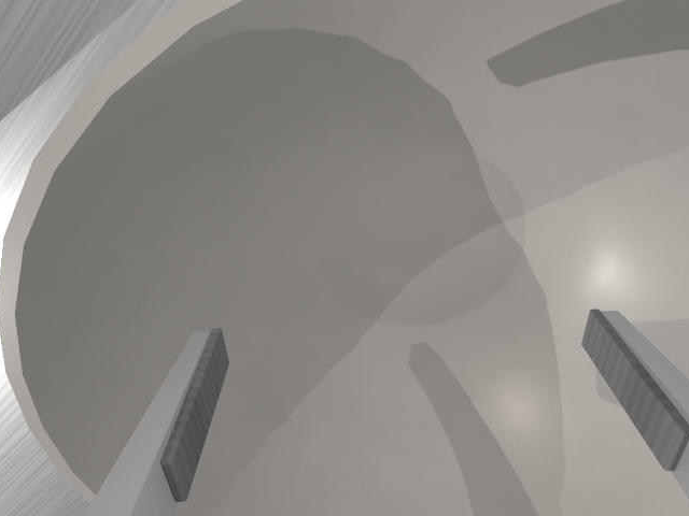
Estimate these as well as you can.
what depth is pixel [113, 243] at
11.2 centimetres
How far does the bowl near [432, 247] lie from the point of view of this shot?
16.8 centimetres
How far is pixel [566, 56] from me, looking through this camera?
10.9 centimetres
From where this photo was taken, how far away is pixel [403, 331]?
18.8 centimetres
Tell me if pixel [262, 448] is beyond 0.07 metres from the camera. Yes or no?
yes
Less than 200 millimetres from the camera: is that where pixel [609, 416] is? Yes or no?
yes
